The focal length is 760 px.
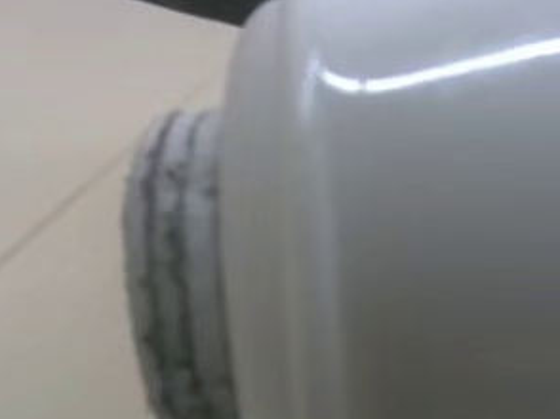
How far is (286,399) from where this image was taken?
0.051 metres

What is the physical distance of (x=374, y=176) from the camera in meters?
0.052

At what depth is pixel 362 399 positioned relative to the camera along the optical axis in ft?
0.166

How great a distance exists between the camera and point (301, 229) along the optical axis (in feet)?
0.168

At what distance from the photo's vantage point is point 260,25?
2.33 inches

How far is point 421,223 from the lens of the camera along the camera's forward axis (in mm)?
51

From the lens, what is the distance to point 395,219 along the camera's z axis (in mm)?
51

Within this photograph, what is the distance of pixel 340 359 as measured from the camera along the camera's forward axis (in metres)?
0.050

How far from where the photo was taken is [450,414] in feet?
0.166

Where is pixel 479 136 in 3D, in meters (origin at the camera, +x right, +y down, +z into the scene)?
(0.014, -0.005, 0.052)

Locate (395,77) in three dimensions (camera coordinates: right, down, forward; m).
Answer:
(0.008, -0.009, 0.055)

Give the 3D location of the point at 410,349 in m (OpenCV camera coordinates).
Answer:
(0.009, 0.010, 0.051)
